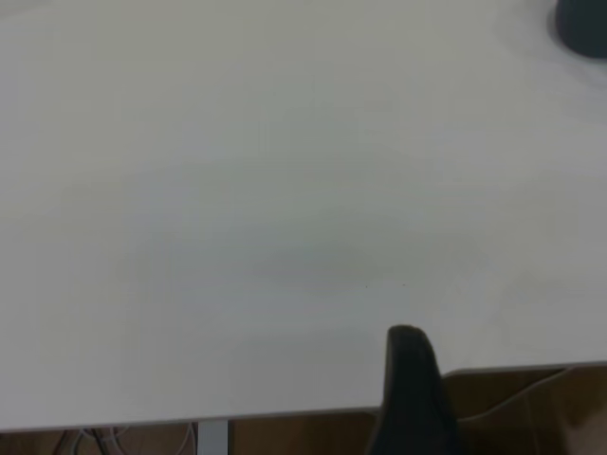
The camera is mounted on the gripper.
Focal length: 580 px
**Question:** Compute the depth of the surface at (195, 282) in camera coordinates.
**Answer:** I'd say 490 mm.

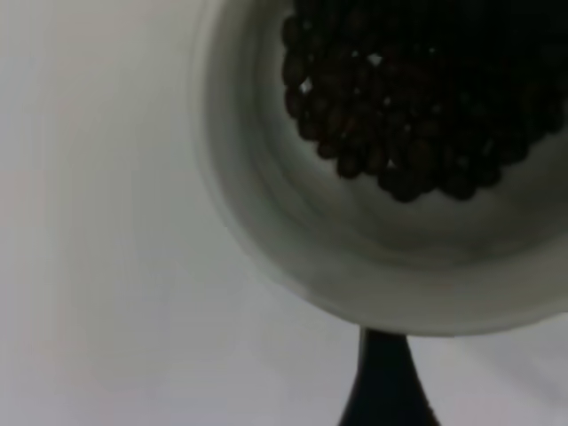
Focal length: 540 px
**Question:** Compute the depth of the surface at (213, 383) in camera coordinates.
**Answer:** I'd say 243 mm.

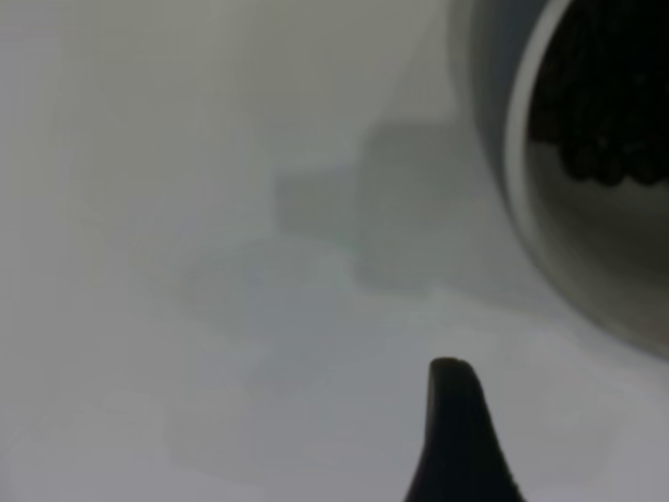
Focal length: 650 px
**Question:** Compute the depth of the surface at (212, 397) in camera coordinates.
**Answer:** I'd say 271 mm.

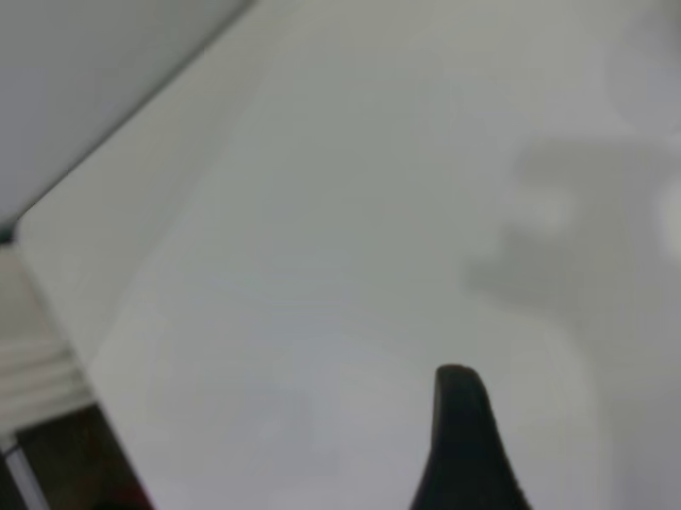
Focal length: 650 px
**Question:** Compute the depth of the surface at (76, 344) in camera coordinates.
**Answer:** I'd say 673 mm.

